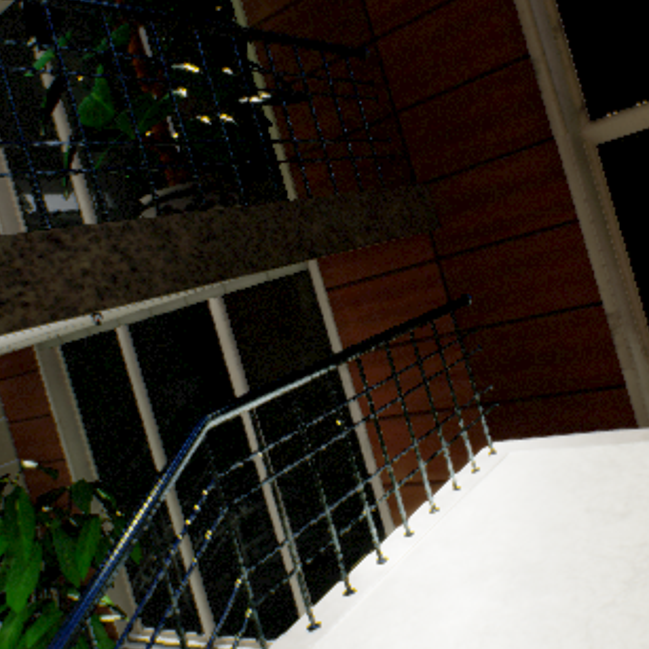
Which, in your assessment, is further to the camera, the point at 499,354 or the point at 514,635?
the point at 499,354

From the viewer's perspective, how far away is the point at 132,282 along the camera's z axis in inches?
99.8

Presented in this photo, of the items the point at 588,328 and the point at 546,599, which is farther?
the point at 588,328

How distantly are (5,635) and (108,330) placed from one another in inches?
107

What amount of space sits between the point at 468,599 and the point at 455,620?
134mm

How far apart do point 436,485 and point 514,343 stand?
125 cm

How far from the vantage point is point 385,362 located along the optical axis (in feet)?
15.9

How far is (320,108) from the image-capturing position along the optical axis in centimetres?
467

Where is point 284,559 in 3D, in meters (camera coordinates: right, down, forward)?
(-0.30, 1.99, 6.16)

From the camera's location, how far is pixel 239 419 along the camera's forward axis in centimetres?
619

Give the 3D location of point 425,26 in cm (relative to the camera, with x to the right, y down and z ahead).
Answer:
(65, -188, 403)

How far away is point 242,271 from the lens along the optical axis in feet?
9.65

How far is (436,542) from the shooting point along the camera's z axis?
3.27 meters

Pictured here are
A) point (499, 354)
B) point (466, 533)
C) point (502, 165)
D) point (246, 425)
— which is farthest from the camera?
point (246, 425)

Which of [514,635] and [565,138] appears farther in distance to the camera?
[565,138]

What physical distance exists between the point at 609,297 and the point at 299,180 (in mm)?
2366

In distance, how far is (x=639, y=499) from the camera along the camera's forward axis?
2.97 meters

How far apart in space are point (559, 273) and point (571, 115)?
935 millimetres

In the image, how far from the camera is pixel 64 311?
2332 mm

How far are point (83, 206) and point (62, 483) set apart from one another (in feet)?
10.2

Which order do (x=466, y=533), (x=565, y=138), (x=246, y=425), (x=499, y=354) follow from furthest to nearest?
(x=246, y=425) > (x=499, y=354) > (x=565, y=138) > (x=466, y=533)

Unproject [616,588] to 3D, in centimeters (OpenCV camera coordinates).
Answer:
(104, 92, 239)

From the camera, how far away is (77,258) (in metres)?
2.39
